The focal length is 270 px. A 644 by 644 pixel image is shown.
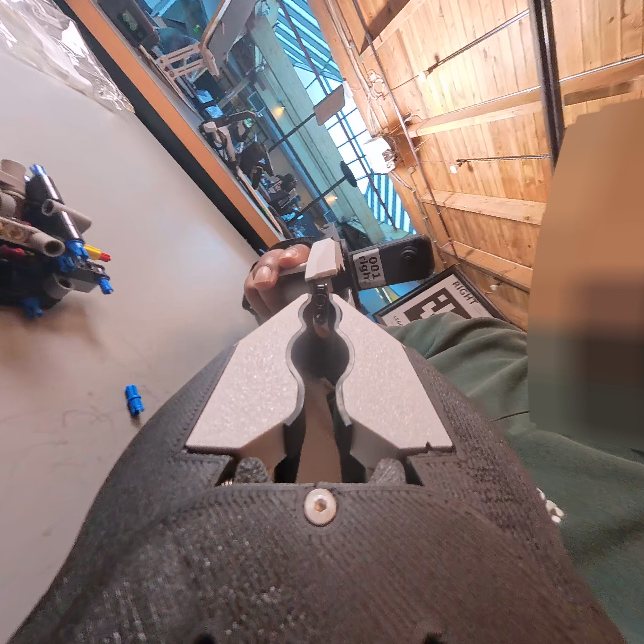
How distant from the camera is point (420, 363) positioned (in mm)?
89

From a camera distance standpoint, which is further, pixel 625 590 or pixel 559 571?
pixel 625 590

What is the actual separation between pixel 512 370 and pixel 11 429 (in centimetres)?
40.4

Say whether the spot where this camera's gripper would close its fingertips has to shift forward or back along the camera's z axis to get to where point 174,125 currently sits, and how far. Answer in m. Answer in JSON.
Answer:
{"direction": "forward", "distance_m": 0.373}

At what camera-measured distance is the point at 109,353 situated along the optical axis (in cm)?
14.5

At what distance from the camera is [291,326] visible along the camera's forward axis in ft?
0.350

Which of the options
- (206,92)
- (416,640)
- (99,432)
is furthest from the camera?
(206,92)

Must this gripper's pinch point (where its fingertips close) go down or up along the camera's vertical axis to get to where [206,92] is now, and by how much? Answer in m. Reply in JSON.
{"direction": "up", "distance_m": 3.971}

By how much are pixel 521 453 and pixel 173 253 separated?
39.1 centimetres

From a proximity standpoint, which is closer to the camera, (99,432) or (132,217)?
(99,432)

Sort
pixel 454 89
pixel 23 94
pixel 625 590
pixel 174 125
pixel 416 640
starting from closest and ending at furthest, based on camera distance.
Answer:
pixel 416 640, pixel 625 590, pixel 23 94, pixel 174 125, pixel 454 89

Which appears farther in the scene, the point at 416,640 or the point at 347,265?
the point at 347,265

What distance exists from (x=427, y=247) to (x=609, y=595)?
0.923 ft

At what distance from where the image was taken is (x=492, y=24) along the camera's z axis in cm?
267.9

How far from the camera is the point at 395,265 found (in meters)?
0.280

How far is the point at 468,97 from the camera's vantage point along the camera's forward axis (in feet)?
11.207

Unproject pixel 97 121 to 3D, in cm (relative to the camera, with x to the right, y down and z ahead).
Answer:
(-27.3, -24.4, 32.9)

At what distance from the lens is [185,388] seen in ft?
0.260

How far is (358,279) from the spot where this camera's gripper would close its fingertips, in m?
0.161

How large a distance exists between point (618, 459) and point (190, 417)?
31.9 centimetres

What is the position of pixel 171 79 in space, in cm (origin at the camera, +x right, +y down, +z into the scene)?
(-52.1, -83.8, 93.5)

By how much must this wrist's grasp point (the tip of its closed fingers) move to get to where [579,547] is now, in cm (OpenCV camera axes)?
(18.4, 17.6, 4.1)

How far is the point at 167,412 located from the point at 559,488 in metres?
0.300

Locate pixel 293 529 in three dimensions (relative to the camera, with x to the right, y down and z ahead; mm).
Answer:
(-5, 36, 47)

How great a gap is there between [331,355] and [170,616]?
17.18 inches

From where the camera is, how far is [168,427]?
6.8 cm

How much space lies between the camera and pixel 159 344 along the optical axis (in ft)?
0.594
